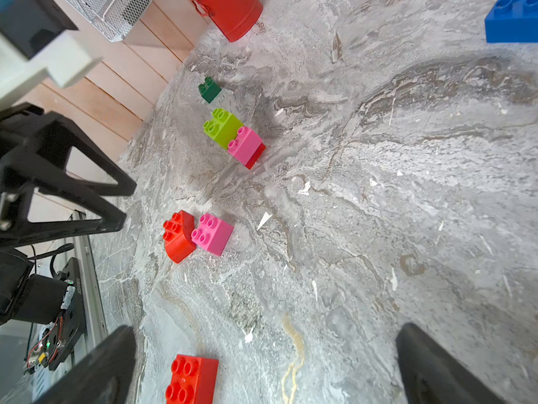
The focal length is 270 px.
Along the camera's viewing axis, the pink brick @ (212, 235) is 27.8 centimeters out.
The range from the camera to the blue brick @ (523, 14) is 17.8 centimeters.
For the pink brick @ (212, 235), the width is 3.5 centimeters.
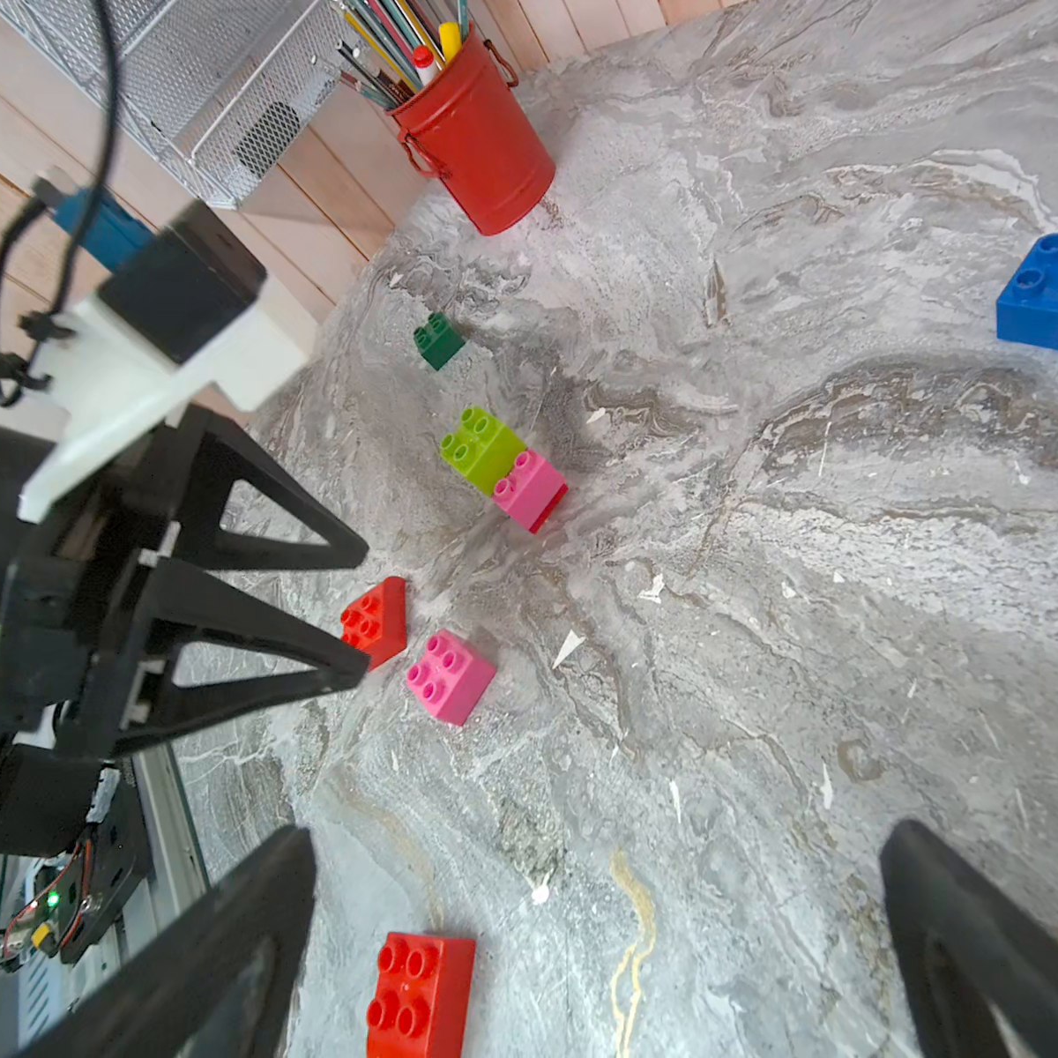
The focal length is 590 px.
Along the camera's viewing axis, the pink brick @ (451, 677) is 29.2 centimeters out.
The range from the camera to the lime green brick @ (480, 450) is 29.8 centimeters.
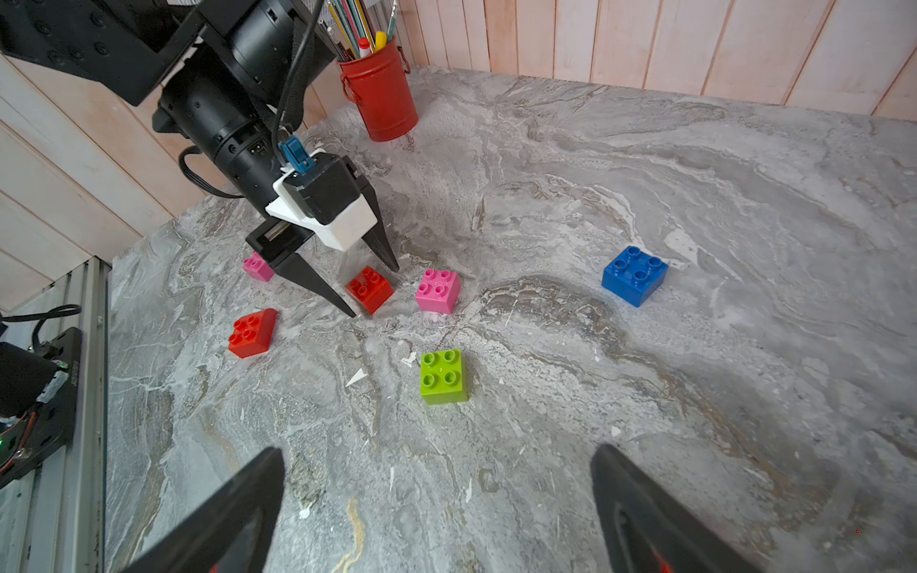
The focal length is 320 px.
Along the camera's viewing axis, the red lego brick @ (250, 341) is 32.2 centimeters out.
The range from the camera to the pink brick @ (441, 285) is 29.5 centimeters.
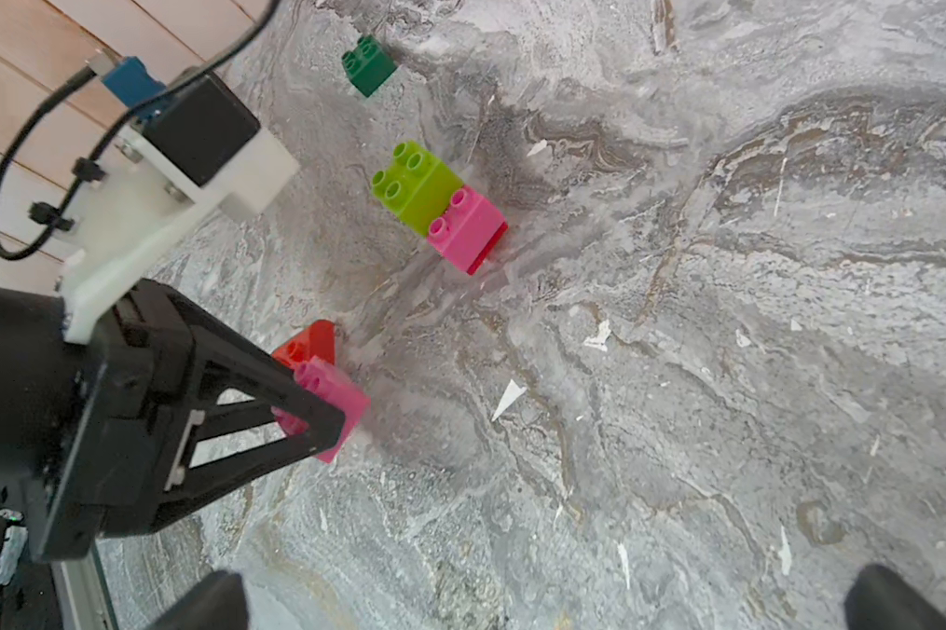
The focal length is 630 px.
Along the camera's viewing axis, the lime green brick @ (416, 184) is 29.4 centimeters out.
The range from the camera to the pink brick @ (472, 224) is 29.8 centimeters.
